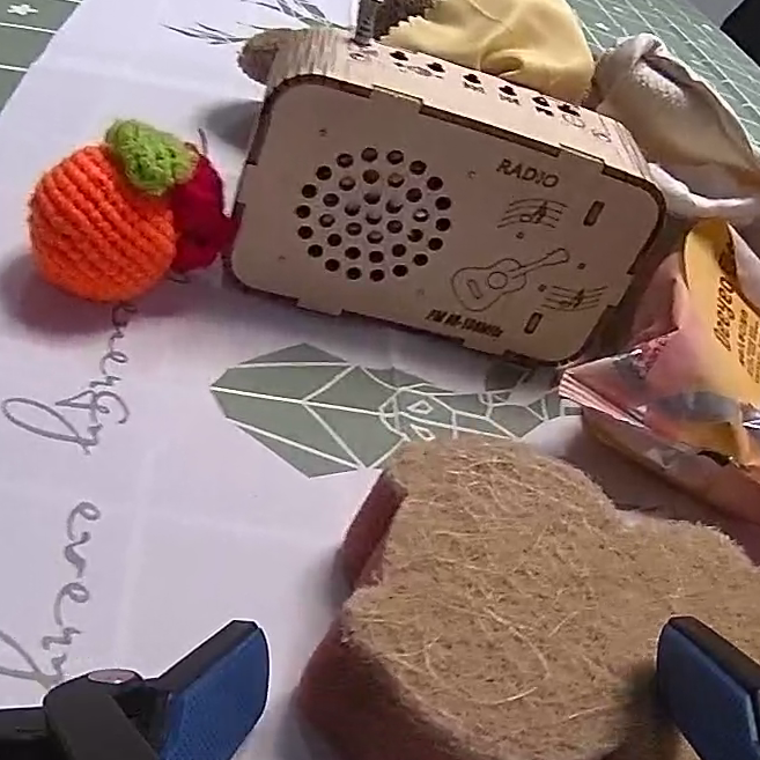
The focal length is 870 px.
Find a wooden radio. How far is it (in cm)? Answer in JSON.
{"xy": [445, 214], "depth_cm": 23.0}
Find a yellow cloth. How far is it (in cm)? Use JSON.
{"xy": [506, 6], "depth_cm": 24.3}
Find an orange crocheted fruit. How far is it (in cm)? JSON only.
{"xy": [98, 226], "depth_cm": 19.5}
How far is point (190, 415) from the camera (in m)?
0.20
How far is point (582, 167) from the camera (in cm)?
22.3
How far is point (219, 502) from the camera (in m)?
0.19
